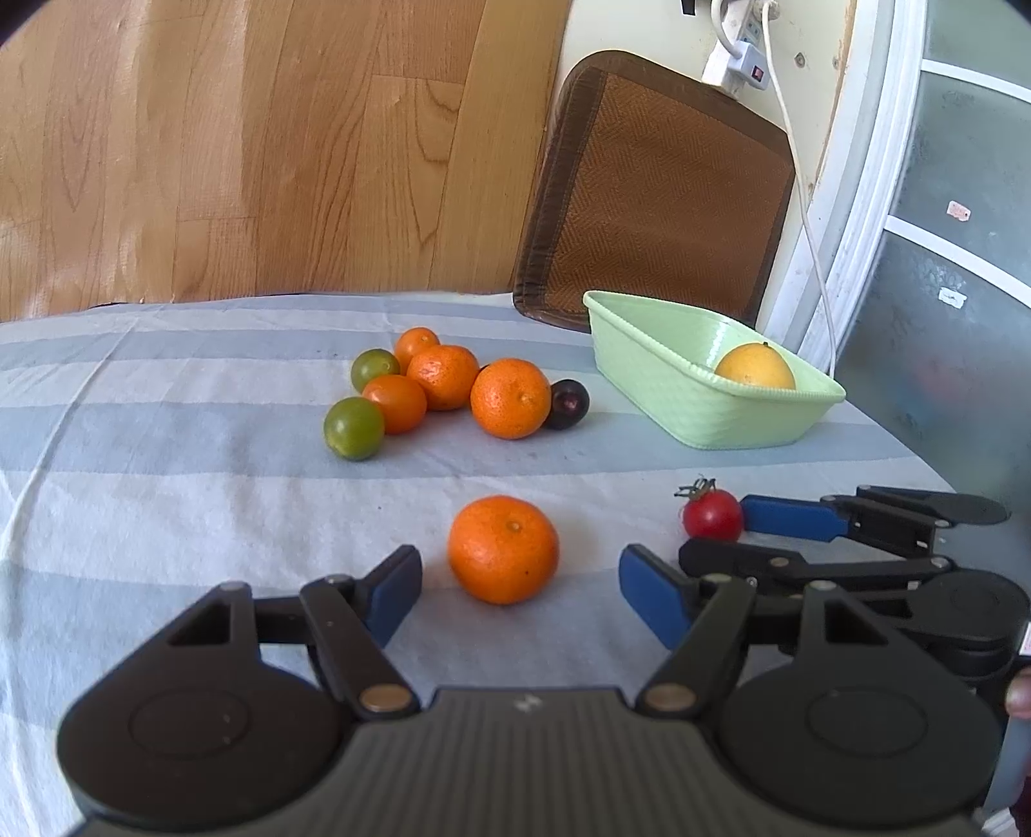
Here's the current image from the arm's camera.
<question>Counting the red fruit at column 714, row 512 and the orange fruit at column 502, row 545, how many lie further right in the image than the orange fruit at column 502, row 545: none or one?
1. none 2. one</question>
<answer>2. one</answer>
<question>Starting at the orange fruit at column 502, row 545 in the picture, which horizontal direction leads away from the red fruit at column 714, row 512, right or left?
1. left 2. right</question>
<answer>1. left</answer>
